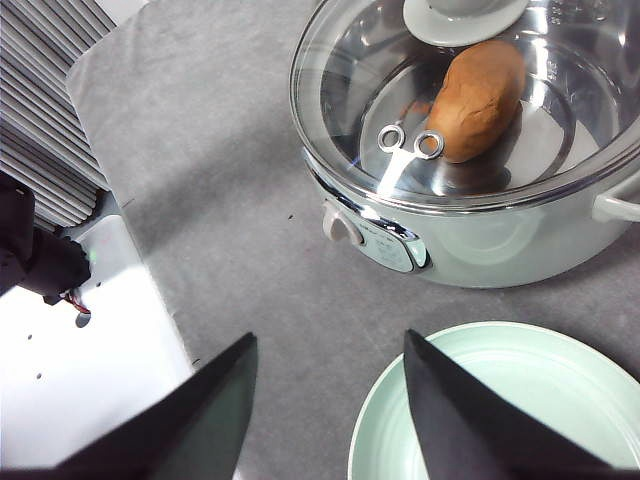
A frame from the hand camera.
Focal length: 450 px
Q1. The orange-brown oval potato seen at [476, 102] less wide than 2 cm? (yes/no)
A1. No

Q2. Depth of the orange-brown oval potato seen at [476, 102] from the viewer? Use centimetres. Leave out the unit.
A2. 30.5

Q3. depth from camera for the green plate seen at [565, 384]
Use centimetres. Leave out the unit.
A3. 30.1

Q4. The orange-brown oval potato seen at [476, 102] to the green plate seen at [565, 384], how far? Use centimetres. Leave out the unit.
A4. 19.6

